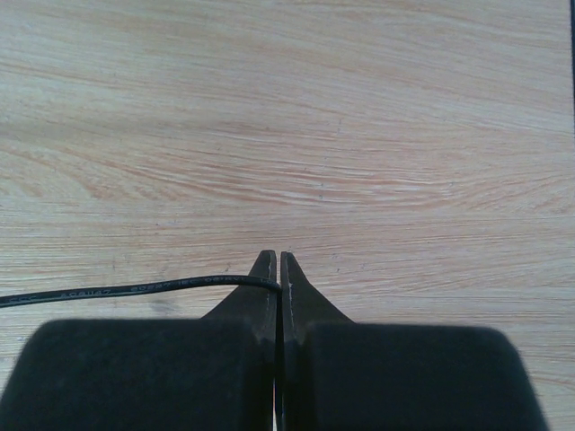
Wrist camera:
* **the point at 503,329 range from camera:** 9.7 inches
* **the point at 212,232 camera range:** 7.7 inches
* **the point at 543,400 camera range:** 9.9 inches
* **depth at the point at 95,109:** 7.1 inches
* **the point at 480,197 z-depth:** 9.7 inches
